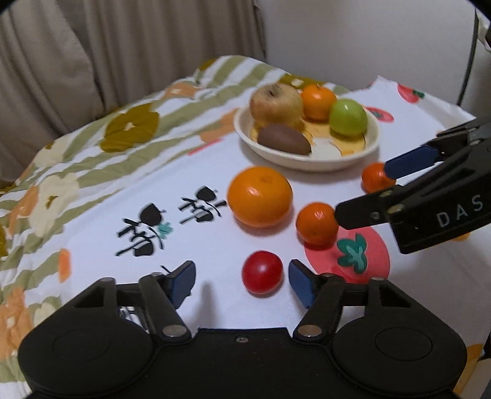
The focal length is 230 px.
Find which of the red tomato and the cream plate lies farther from the camera. Answer in a sentence. The cream plate, it's more distant.
How much is the width of the red tomato? Tell me briefly. Somewhere near 1.3 inches.
